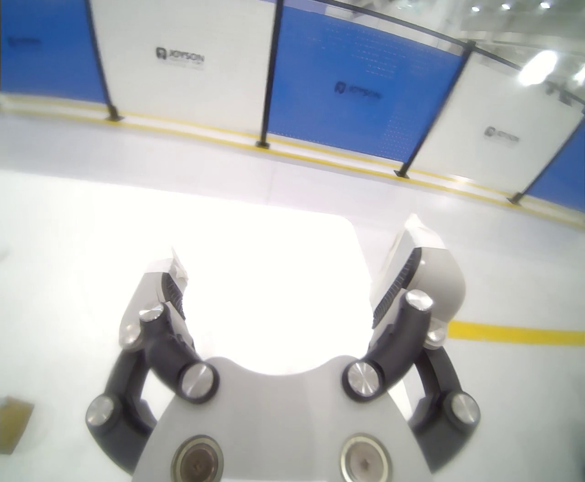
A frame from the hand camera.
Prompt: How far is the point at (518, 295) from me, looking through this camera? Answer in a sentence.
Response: The camera is separated from the point at (518, 295) by 135 cm.

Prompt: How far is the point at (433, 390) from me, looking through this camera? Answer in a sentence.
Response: The camera is separated from the point at (433, 390) by 7 cm.

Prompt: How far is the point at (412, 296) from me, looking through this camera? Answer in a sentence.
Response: The camera is separated from the point at (412, 296) by 8 cm.

